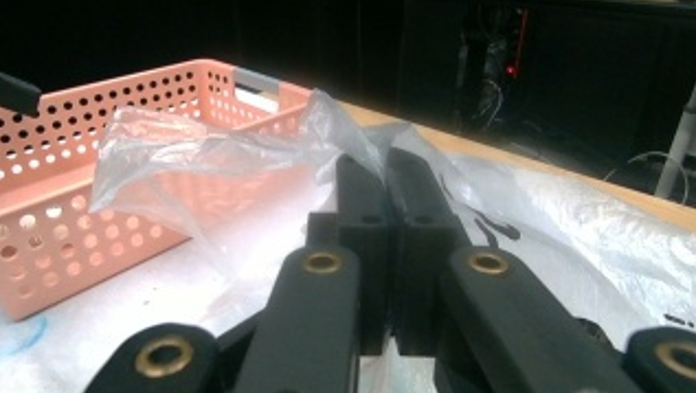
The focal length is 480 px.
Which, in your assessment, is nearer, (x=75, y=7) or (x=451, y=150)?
(x=451, y=150)

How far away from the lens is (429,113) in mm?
1677

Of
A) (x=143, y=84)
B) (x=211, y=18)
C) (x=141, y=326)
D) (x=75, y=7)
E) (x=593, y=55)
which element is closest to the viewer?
(x=141, y=326)

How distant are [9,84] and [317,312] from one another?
383mm

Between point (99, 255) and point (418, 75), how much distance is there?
137.4 cm

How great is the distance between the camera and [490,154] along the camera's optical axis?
0.54 metres

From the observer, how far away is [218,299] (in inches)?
12.68

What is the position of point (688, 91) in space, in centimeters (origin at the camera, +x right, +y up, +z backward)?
(103.0, 32.0, -143.9)

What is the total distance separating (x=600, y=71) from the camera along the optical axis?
5.418 ft

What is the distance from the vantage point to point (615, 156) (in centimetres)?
168.2

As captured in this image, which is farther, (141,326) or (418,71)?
(418,71)

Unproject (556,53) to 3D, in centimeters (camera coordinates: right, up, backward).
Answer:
(78.3, 53.8, -177.8)

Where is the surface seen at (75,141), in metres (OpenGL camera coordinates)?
(-0.278, 0.056, -0.478)

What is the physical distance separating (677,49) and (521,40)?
56.9cm

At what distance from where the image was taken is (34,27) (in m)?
0.97

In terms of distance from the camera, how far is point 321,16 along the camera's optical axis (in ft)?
4.48

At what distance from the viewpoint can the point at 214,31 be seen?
54.69 inches

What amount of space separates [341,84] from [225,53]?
1.236 feet

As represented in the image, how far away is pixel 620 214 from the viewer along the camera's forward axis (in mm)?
408

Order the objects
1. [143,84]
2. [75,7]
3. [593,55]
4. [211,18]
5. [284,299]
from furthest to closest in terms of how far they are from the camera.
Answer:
[593,55]
[211,18]
[75,7]
[143,84]
[284,299]

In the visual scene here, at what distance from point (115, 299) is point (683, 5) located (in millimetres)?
1042

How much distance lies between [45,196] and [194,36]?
117.2cm

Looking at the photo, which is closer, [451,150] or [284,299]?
[284,299]
